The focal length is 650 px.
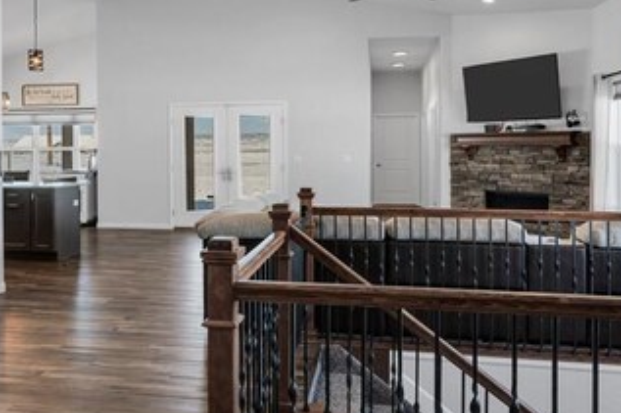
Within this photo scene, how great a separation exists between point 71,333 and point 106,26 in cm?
656

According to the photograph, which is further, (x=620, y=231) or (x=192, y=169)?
(x=192, y=169)

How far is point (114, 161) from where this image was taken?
9905 mm

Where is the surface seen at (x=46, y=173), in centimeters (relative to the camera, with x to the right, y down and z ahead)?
(-463, -59, 1099)

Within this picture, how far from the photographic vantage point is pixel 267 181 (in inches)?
384

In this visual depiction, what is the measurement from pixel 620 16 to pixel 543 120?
5.27 feet

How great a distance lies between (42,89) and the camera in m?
11.9

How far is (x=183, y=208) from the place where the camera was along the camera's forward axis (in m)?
9.96

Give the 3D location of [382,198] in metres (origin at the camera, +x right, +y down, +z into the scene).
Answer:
(1.33, -0.18, 12.36)

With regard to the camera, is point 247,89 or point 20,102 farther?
point 20,102

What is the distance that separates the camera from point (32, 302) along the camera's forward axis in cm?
542

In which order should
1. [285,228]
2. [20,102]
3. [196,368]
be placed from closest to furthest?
1. [285,228]
2. [196,368]
3. [20,102]

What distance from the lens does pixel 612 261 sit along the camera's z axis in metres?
4.50

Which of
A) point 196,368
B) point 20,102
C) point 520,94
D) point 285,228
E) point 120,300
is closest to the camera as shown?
point 285,228

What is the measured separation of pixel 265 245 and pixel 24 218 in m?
5.69

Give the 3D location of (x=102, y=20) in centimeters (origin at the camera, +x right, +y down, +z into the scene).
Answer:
(-329, -294, 975)

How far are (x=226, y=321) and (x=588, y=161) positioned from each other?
7542 mm

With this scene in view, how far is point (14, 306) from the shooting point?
17.3ft

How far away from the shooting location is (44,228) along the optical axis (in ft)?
23.9

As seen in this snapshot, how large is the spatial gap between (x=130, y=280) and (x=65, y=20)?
649 centimetres

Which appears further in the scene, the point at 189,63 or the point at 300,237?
the point at 189,63

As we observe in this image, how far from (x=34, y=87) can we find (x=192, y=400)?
33.3 feet

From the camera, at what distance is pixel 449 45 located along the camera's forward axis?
903 centimetres
